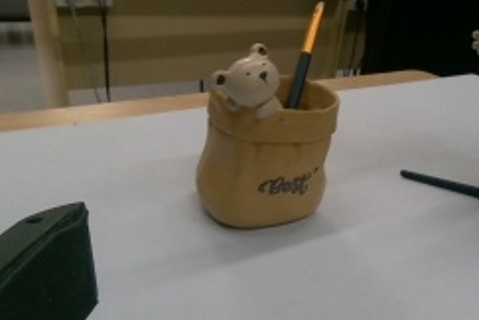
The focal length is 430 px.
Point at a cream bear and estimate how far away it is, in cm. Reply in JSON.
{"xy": [249, 80], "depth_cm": 21.1}
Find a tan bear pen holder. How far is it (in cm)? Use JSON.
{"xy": [261, 180], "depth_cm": 24.6}
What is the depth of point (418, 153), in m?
0.394
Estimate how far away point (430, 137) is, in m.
0.428
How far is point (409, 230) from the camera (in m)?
0.284
